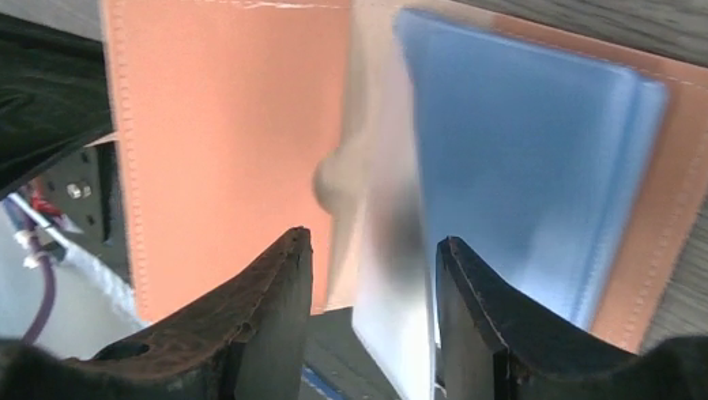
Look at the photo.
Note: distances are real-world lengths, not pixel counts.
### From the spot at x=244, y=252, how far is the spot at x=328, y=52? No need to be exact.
approximately 64 mm

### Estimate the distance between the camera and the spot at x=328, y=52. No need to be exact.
approximately 154 mm

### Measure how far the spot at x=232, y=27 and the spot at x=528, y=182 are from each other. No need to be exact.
approximately 82 mm

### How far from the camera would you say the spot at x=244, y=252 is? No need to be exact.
approximately 177 mm

